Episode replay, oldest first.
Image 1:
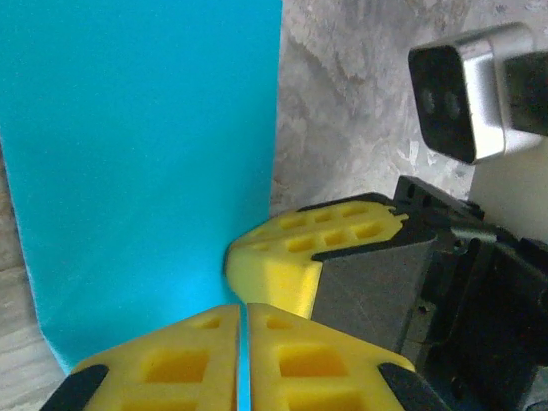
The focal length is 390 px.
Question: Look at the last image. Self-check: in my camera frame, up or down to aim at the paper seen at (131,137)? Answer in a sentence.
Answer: Aiming the end effector at the paper seen at (131,137) requires, in the camera image, a move up.

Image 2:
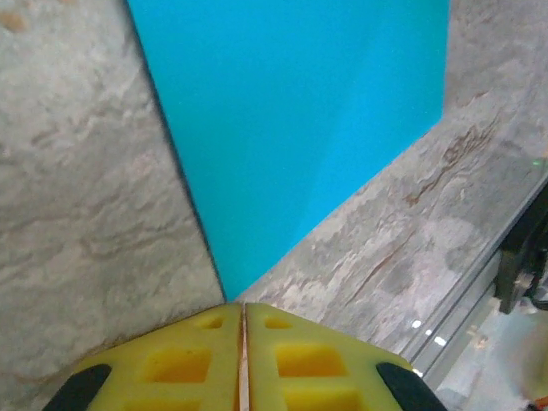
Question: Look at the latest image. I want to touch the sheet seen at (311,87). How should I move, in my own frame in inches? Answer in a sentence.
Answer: The fingertips will meet the sheet seen at (311,87) after a gripper-frame move of 0.6 inches right, 2.1 inches up and 0.6 inches forward.

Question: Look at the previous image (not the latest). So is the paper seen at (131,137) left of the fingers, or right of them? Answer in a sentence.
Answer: Compared with the jaws, the paper seen at (131,137) is off to the left.

